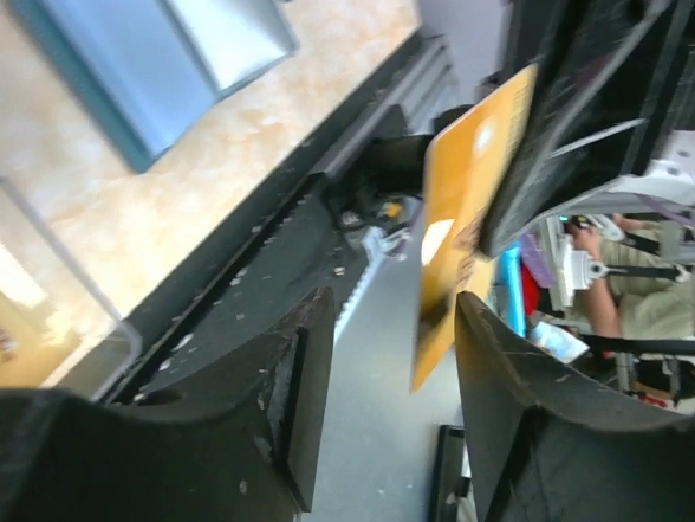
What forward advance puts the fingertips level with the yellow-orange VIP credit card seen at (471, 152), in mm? Still 15 millimetres.
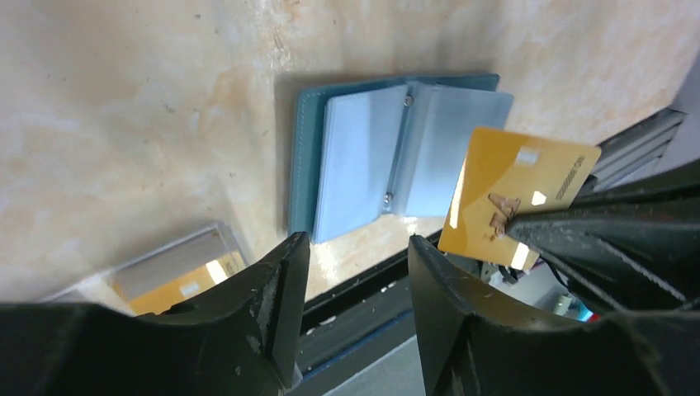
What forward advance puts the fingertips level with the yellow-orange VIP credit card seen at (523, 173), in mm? Still 34 millimetres.
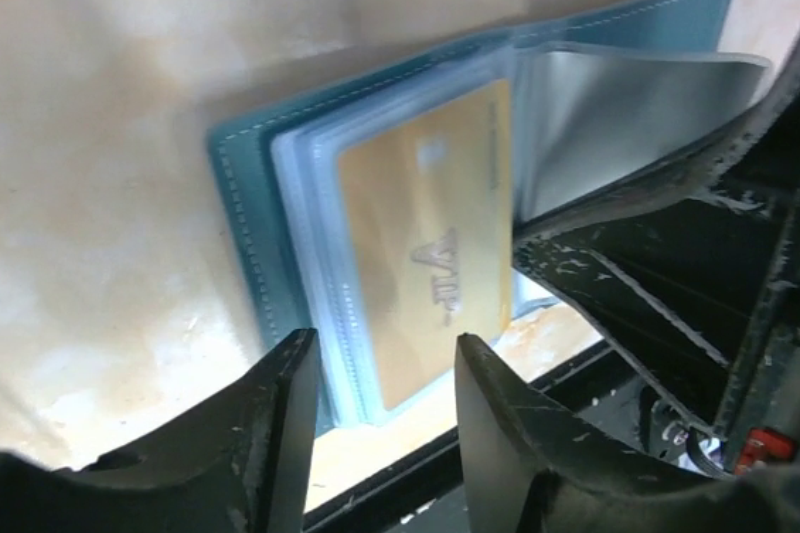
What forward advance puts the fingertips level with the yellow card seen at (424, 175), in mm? Still 34 millimetres.
